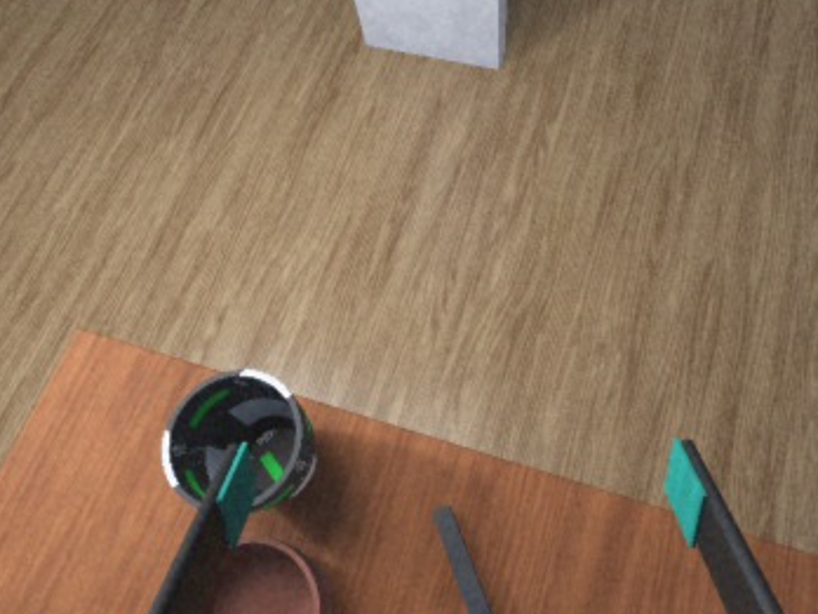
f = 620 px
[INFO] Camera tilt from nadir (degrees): 24
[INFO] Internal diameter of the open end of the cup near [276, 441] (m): 0.09
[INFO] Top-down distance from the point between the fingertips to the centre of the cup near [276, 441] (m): 0.18
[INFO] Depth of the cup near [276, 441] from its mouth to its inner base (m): 0.10
